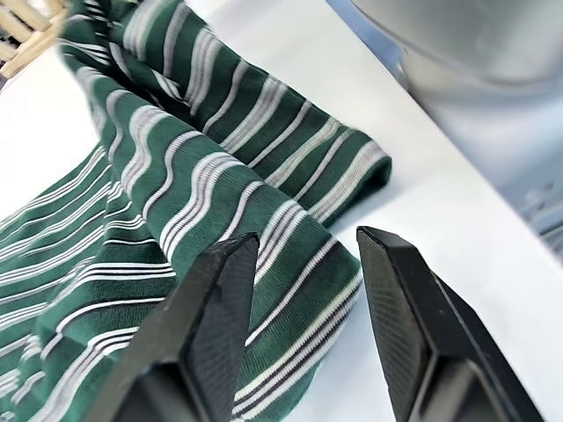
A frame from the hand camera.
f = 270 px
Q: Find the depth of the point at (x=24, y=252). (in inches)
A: 9.8 inches.
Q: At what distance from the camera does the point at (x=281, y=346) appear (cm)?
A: 12.2 centimeters.
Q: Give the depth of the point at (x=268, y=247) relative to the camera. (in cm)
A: 13.3 centimeters.
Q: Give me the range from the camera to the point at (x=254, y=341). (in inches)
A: 4.9 inches.
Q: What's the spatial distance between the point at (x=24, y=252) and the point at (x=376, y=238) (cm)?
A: 32.6 centimeters.
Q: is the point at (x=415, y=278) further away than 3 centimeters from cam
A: Yes.
